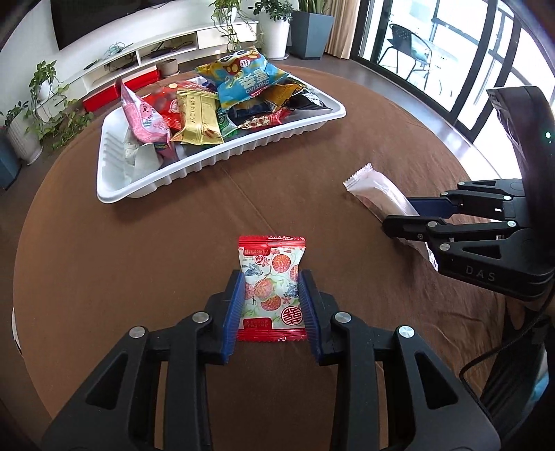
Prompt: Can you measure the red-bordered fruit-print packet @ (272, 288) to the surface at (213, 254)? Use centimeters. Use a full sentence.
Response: The real-world distance between the red-bordered fruit-print packet @ (272, 288) and the surface at (213, 254) is approximately 5.4 cm.

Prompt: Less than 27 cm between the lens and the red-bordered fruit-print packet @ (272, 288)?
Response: Yep.

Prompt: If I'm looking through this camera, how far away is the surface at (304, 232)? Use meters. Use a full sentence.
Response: The camera sees the surface at (304, 232) at a depth of 0.158 m.

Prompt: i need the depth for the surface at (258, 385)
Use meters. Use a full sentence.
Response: From the viewpoint of this photo, the surface at (258, 385) is 0.103 m away.

